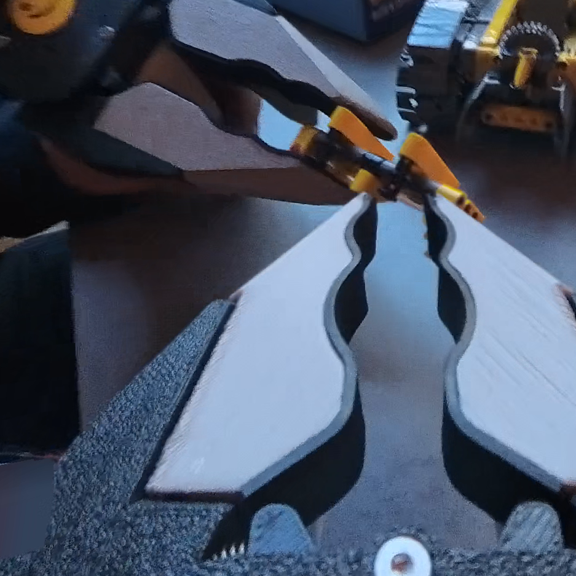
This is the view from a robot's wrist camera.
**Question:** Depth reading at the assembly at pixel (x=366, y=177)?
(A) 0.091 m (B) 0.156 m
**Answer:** B

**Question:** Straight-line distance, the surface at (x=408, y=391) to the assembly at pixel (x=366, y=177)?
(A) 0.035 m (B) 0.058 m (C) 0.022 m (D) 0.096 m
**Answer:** D

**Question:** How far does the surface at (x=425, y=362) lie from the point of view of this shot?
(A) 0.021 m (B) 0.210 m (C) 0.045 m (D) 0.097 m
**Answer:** B

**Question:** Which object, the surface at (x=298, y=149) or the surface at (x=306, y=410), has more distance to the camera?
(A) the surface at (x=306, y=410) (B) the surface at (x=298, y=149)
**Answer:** B

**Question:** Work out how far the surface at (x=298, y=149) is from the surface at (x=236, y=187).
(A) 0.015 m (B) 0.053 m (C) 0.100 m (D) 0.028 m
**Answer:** D

